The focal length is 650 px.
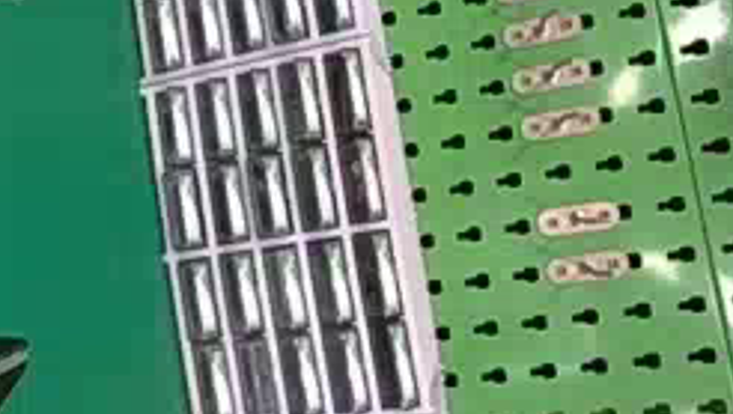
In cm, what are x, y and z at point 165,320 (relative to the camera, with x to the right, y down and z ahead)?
(-18.7, 10.4, 58.8)

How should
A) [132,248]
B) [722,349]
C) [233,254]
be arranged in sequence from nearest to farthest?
[132,248] → [233,254] → [722,349]

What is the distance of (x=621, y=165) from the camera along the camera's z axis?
67.8cm

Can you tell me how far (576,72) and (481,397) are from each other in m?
0.355

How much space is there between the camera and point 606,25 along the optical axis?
2.210ft

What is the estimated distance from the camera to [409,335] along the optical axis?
1.867 ft

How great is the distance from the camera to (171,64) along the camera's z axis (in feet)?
1.958

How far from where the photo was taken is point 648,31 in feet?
2.187

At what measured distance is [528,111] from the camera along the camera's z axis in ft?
2.260

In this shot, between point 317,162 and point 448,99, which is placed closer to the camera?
point 317,162

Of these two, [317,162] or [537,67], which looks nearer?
[317,162]

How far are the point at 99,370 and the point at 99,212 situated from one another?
12.4 centimetres

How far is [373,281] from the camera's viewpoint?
0.576 meters

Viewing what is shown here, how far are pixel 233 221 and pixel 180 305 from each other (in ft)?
0.314

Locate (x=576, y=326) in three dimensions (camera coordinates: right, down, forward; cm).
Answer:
(21.2, 12.1, 68.5)

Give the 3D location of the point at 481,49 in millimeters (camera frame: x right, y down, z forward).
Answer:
(122, -171, 697)

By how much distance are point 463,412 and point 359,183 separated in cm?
29.7

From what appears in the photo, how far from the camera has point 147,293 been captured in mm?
565

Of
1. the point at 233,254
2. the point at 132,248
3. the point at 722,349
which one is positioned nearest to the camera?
the point at 132,248

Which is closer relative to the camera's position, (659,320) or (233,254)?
(233,254)

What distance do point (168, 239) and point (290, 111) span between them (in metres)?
0.169

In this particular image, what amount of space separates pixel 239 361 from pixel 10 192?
26.5 centimetres

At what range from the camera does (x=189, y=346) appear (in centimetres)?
59.9
